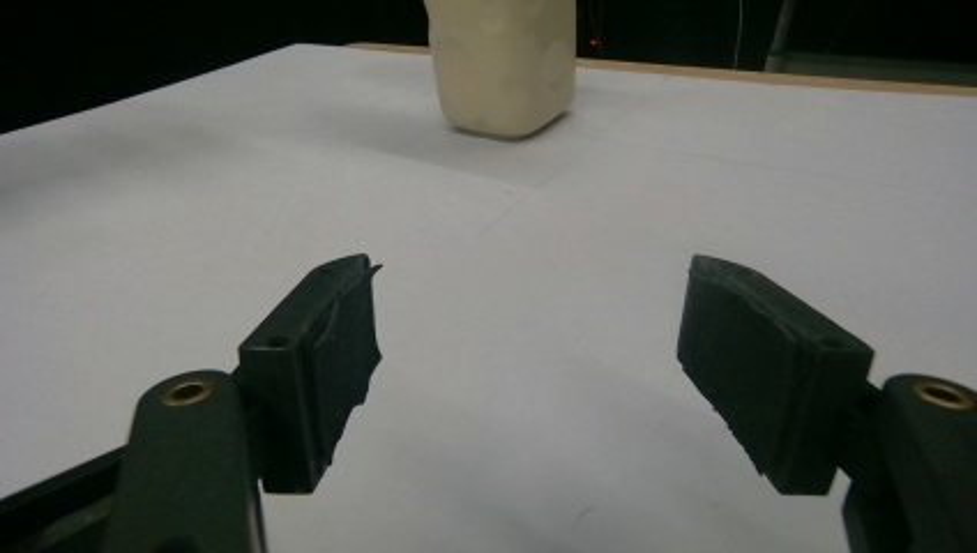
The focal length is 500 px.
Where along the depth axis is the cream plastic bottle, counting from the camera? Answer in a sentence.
The depth is 30.7 cm.
